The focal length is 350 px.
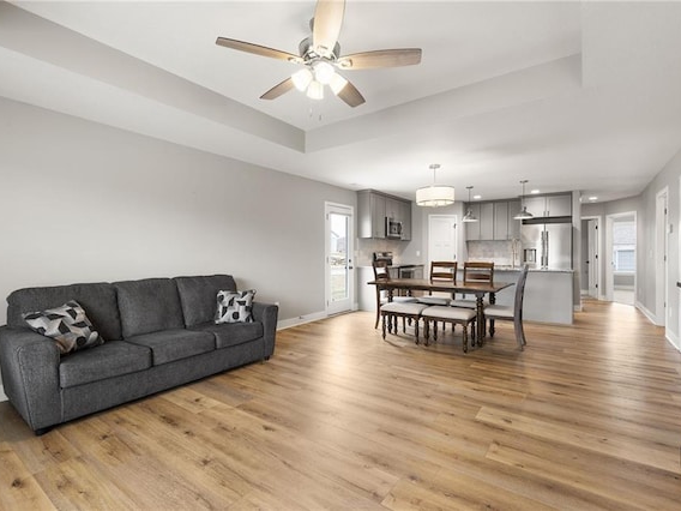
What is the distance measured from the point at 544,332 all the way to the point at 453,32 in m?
4.51

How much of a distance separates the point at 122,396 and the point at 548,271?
20.1ft

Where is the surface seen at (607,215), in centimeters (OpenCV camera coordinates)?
(654, -99, 888)

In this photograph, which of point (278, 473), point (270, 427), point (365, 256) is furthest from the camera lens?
point (365, 256)

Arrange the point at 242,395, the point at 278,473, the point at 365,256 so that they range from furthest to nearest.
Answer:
the point at 365,256 → the point at 242,395 → the point at 278,473

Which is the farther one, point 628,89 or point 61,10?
point 628,89

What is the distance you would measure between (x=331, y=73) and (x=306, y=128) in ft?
7.21

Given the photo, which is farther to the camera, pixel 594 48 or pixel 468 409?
pixel 468 409

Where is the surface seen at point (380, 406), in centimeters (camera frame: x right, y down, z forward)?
(31, 119, 279)

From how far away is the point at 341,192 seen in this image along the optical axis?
685 cm

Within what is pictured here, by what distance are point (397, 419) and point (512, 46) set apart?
2.88 meters

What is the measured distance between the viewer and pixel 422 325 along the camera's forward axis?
5.83m

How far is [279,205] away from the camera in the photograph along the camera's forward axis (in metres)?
5.46

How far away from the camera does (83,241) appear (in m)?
3.28

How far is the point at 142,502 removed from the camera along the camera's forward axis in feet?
5.59

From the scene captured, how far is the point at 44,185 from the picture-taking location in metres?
3.04

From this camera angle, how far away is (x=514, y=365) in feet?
12.5

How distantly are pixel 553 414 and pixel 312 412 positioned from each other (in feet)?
5.89

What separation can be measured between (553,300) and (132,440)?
612 centimetres

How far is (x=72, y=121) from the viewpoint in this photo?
323 cm

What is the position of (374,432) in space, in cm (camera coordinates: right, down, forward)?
(23, 120, 239)

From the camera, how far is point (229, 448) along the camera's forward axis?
2182 mm

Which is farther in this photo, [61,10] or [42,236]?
[42,236]
